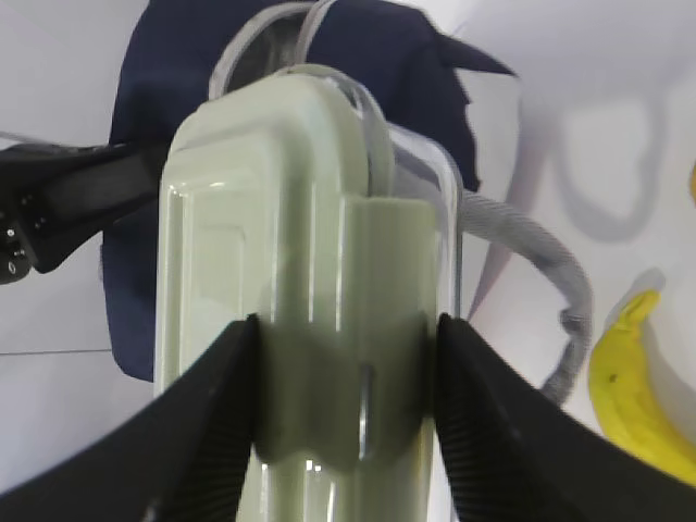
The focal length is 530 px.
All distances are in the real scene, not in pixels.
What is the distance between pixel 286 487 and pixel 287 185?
2.46 inches

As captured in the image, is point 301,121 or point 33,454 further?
point 33,454

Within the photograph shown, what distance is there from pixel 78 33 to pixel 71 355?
0.554m

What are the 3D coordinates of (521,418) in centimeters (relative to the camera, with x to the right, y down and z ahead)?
(2.5, 2.6, 7.9)

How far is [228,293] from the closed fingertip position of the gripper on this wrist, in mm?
35

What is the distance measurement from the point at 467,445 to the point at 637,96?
0.337 meters

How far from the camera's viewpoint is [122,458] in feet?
0.226

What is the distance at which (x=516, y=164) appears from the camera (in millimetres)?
408

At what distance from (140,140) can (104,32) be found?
2.548 ft

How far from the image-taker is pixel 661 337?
0.330m

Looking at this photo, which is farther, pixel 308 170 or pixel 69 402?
pixel 69 402

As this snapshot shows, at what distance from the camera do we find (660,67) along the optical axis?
346mm

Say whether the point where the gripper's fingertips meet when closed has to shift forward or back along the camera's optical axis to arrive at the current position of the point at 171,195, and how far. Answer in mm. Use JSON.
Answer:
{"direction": "forward", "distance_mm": 38}

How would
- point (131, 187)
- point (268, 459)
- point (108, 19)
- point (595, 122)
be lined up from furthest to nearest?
point (108, 19)
point (595, 122)
point (131, 187)
point (268, 459)

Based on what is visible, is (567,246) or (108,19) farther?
(108,19)

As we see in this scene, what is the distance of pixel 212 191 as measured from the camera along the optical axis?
0.142m

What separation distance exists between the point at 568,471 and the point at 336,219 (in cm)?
6.0

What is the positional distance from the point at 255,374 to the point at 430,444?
41mm

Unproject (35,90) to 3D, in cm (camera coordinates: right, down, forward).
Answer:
(-50.3, -24.0, 85.9)

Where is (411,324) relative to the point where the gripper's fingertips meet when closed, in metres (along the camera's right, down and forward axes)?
(0.014, -0.008, -0.011)

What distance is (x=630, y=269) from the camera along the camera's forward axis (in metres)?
0.347

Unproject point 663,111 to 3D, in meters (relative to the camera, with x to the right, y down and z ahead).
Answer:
(0.199, -0.082, 0.342)

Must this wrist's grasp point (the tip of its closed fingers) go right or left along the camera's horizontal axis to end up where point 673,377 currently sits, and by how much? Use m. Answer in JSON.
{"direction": "right", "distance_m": 0.195}

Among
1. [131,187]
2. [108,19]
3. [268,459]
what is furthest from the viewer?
[108,19]

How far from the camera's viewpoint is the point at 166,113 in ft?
0.855

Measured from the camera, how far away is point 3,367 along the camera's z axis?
898 millimetres

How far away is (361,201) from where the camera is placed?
10.6 cm
